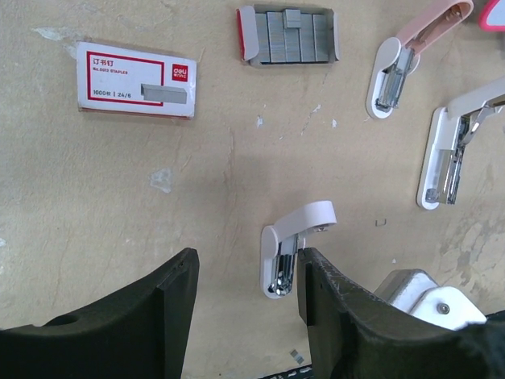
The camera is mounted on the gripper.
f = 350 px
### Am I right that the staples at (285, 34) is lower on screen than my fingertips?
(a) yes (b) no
(b)

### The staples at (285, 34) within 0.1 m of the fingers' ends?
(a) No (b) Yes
(a)

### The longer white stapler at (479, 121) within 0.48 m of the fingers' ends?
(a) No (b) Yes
(b)

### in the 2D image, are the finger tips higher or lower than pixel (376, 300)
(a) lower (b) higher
(b)

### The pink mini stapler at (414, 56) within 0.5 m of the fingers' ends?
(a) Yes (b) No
(a)

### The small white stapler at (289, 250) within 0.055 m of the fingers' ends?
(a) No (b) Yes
(a)

